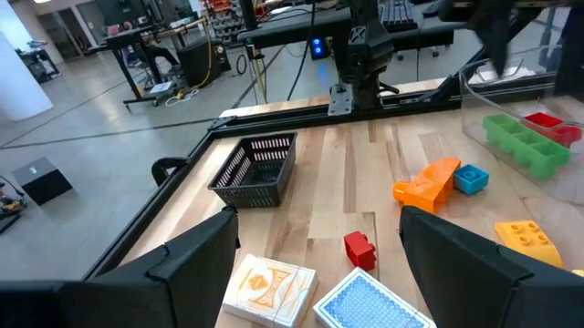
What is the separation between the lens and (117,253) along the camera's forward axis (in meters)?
0.425

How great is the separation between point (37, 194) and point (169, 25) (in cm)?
323.4

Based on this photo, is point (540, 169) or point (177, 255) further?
point (540, 169)

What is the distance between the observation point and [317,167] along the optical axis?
518 millimetres

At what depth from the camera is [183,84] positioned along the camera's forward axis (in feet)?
15.760

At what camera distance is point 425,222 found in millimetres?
90

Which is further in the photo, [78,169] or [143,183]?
[78,169]

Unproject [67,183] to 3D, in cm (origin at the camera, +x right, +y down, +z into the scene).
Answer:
(-211.6, 15.7, 271.9)

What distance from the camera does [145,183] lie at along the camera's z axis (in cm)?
249.4

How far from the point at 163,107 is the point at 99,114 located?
126.6 cm

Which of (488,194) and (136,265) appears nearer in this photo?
(136,265)

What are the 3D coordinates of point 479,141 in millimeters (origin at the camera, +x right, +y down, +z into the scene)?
(292, -40, 464)

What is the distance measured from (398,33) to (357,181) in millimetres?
702

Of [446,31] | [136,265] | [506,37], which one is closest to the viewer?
[136,265]

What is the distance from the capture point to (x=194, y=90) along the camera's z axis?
4559 mm

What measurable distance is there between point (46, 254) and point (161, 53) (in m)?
3.780

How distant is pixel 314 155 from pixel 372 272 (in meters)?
0.272

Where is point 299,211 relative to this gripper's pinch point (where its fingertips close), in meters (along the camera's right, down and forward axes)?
(-0.003, 0.047, 0.322)

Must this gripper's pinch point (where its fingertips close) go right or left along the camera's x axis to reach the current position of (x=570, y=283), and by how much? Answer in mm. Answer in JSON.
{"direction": "right", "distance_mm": 40}

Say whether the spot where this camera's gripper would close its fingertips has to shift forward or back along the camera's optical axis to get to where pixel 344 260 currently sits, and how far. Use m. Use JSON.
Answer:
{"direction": "forward", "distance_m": 0.234}

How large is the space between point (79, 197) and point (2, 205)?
70.0 cm

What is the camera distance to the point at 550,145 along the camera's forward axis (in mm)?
334

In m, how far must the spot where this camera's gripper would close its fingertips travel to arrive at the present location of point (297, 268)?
0.236

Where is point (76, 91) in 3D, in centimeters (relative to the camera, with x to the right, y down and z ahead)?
(-421.8, -145.3, 564.6)

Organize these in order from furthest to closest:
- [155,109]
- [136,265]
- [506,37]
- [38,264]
1. [155,109]
2. [38,264]
3. [506,37]
4. [136,265]

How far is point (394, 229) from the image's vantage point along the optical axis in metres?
0.365

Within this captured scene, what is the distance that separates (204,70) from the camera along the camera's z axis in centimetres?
474.0
